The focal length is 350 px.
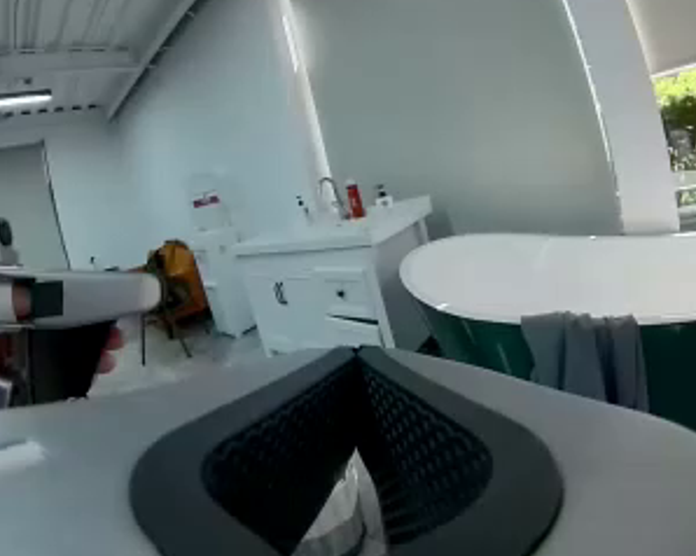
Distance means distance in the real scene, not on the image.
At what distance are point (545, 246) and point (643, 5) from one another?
1.017m

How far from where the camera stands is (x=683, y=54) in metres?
0.779

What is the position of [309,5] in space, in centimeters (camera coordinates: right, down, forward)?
(-26.1, -163.4, 171.6)

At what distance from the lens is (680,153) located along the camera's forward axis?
1069mm

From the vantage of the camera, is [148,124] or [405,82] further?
[148,124]

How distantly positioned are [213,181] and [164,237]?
5.860 feet

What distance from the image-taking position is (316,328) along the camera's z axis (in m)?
1.704

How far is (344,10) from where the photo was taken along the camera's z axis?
158.9 cm

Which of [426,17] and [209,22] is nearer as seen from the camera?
[426,17]

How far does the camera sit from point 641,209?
1.023m

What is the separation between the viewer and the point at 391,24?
1464 mm

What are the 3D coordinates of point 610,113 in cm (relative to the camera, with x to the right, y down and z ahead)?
(93.4, -52.5, 95.5)

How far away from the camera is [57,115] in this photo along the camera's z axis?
3658 mm

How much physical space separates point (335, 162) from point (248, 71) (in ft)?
3.018

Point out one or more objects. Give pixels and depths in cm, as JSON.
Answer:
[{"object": "cloth", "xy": [589, 353], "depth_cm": 70.8}]

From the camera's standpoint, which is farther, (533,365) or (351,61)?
(351,61)

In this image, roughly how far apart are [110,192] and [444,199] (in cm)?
465.3

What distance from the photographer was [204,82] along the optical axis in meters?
2.466
